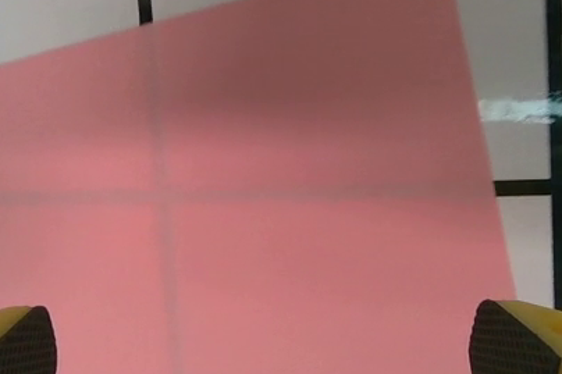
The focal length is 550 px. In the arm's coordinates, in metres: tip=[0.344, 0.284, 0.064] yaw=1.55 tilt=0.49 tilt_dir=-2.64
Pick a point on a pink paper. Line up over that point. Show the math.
Pink paper: at (239, 196)
Spot straight below the gripper: (311, 252)
Offset right in the image ≈ -0.018 m
Offset up in the image ≈ 0.014 m
Image right, in the arm's axes = (cos(yaw), sin(yaw)) = (cos(1.55), sin(1.55)) = (0.021, 1.000)
Image up, in the arm's axes = (-sin(yaw), cos(yaw)) = (-1.000, 0.021)
Move = offset right · image right + offset up · image up = -0.018 · (0.021, 1.000) + 0.014 · (-1.000, 0.021) = (-0.014, -0.018) m
New position = tip + move = (0.344, 0.284) + (-0.014, -0.018) = (0.330, 0.266) m
Length of the move = √((-0.014)² + (-0.018)²) = 0.023 m
Lined up before the move (within 0.02 m)? 0.023 ≥ 0.02, so no
